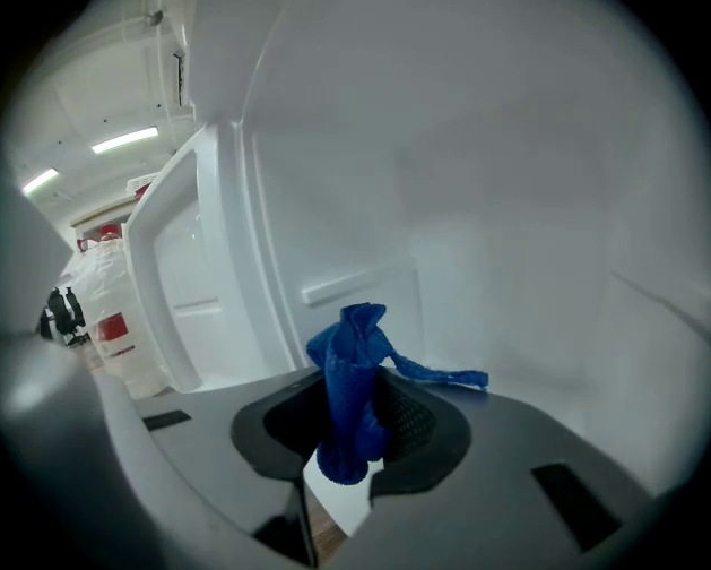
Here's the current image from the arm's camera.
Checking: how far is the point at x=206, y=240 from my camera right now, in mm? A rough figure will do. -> 126mm
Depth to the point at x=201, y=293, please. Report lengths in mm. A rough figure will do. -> 170mm
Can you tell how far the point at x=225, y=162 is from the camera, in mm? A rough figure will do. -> 104mm
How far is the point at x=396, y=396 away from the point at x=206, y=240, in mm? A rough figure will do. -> 191mm
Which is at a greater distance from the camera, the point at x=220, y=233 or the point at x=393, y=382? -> the point at x=220, y=233
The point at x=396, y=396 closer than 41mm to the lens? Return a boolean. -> false
